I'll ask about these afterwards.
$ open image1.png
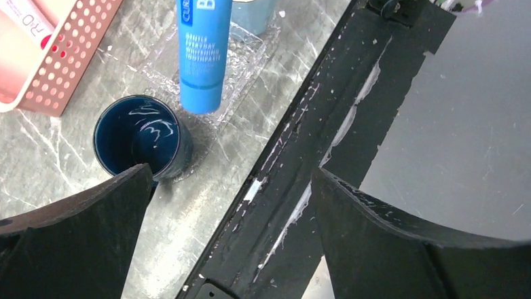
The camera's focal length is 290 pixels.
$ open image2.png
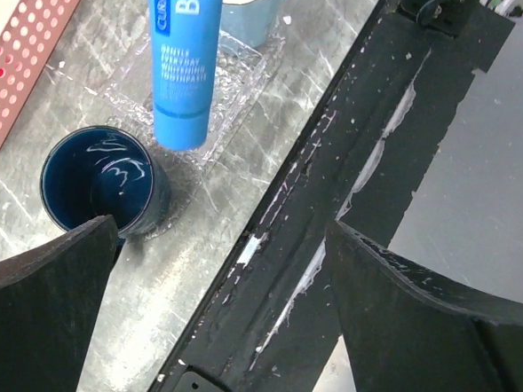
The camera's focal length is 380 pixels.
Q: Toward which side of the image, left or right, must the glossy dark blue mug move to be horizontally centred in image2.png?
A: right
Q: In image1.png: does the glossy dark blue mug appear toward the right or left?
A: left
